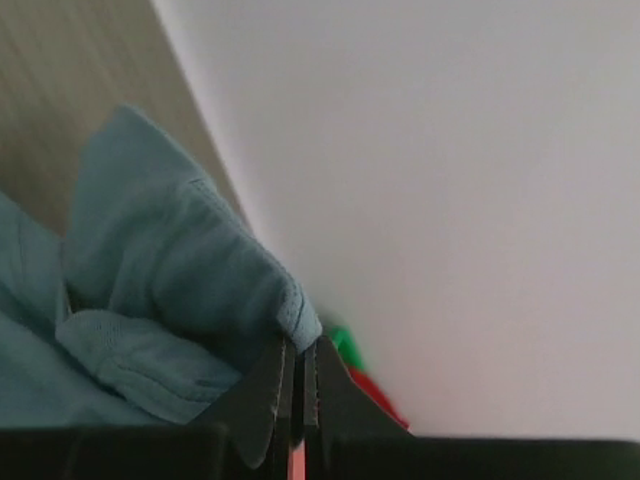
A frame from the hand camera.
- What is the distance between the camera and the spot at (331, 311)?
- 605mm, roughly.
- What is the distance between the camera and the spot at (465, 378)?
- 584mm, roughly.
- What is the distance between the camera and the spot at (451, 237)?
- 491mm, roughly.
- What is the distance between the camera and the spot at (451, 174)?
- 456mm, roughly.
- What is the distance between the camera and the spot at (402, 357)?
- 603mm, roughly.
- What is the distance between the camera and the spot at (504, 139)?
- 423mm, roughly.
